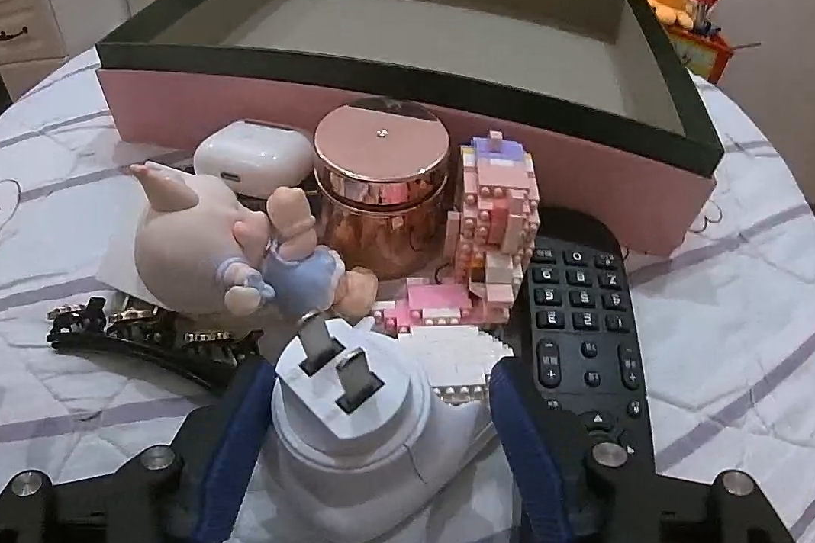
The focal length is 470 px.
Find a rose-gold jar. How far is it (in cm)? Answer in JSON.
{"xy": [381, 151], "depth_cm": 14.9}
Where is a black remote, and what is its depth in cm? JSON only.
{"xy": [572, 316], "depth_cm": 14.8}
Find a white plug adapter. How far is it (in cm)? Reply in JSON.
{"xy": [365, 444], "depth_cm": 9.4}
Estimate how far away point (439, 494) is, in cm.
12.4
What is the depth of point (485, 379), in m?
0.13
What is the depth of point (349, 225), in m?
0.16
